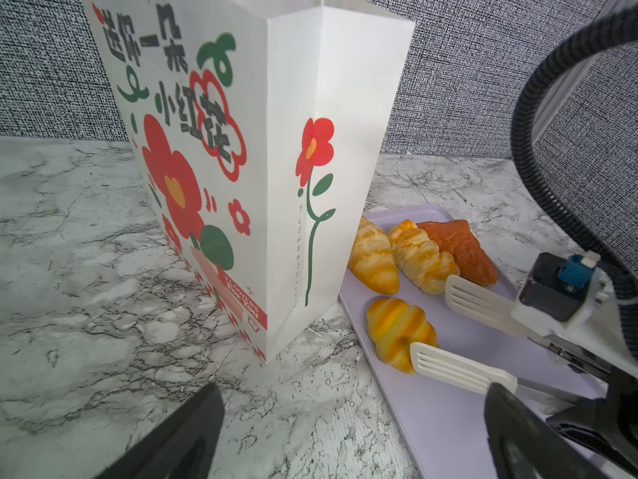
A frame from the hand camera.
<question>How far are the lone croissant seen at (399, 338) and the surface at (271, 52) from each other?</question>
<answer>~25.0 cm</answer>
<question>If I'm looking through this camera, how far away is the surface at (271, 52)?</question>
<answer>~9.6 cm</answer>
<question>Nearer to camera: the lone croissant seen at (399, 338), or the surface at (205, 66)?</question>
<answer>the surface at (205, 66)</answer>
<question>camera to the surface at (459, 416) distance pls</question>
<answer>~26.1 cm</answer>
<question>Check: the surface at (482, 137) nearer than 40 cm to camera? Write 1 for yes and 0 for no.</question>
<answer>0</answer>
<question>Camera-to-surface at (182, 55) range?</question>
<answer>~14.2 cm</answer>
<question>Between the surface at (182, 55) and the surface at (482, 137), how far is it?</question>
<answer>~76.7 cm</answer>
